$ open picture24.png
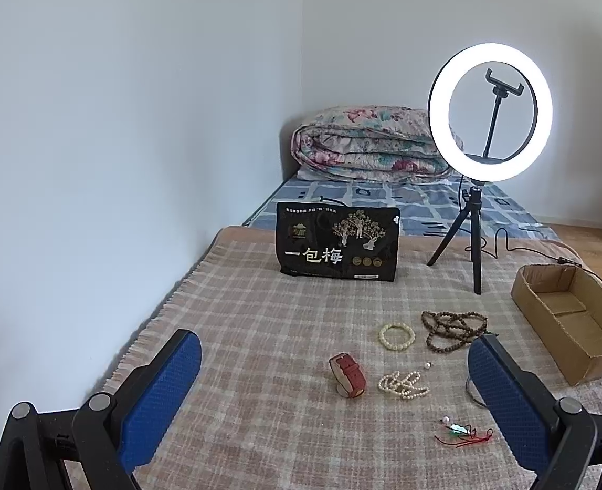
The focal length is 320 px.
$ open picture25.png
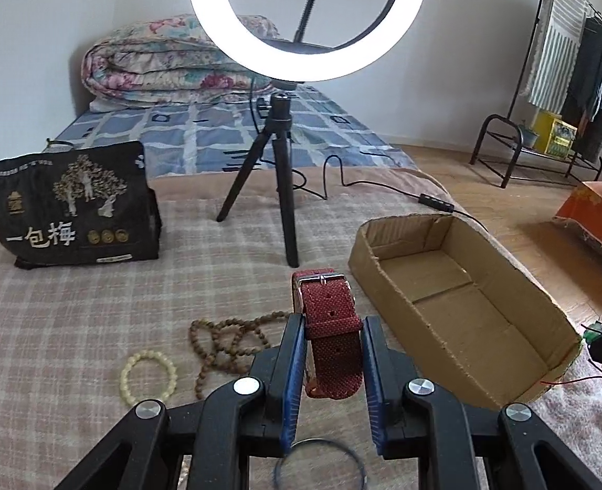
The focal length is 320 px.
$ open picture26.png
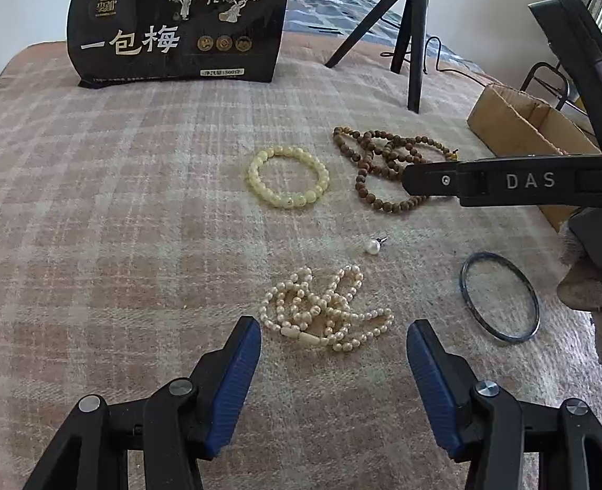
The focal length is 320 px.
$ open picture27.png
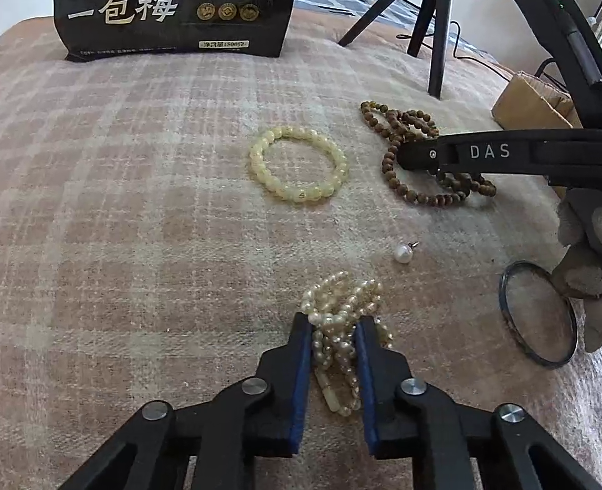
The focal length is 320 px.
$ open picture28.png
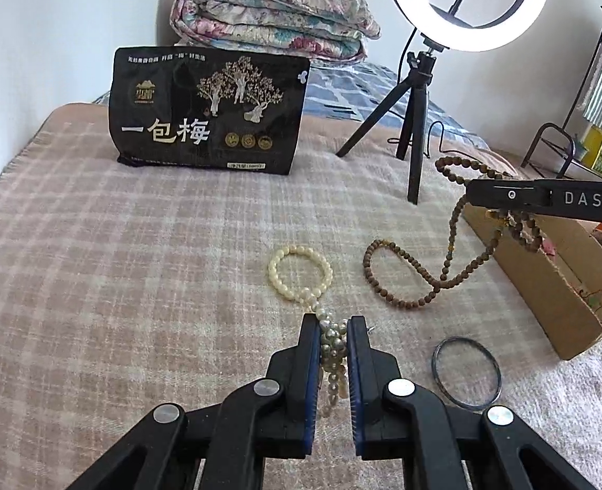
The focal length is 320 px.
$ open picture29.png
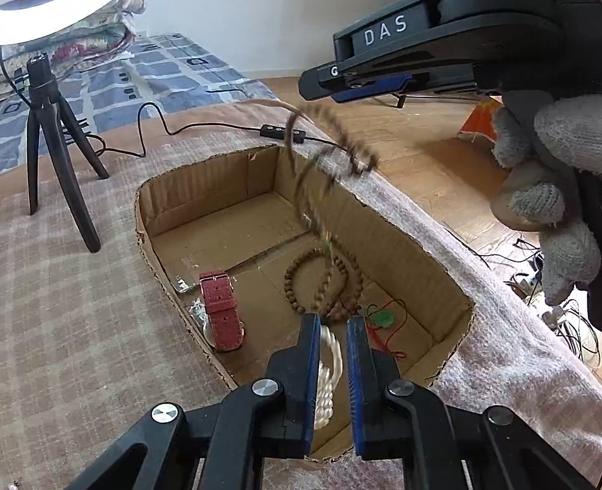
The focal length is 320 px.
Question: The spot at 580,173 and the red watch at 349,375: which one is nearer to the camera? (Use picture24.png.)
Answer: The red watch at 349,375

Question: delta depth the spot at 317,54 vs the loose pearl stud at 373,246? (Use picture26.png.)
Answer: Approximately 0.223 meters

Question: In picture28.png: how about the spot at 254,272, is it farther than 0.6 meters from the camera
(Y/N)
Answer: N

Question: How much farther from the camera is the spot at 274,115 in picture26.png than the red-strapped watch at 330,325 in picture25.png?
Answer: 0.160 meters

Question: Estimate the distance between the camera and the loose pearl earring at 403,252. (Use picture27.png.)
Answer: Approximately 0.147 meters

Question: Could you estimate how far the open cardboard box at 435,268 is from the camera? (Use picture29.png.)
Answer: Approximately 0.240 meters

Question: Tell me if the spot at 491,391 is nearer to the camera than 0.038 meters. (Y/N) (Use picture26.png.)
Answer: N

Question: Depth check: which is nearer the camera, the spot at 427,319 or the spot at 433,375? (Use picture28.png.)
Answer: The spot at 433,375

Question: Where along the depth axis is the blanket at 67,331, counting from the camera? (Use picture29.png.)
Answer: Approximately 0.218 meters

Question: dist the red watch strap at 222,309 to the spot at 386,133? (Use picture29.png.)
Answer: Approximately 1.353 meters

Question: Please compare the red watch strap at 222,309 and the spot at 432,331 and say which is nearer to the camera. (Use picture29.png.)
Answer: The red watch strap at 222,309

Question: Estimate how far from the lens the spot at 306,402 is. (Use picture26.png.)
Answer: Approximately 0.130 meters

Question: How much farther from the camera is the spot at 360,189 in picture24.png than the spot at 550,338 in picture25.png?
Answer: 0.979 meters

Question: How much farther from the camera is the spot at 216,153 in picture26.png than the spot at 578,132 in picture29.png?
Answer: 0.164 meters

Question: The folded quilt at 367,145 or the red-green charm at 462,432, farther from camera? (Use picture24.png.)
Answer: The folded quilt

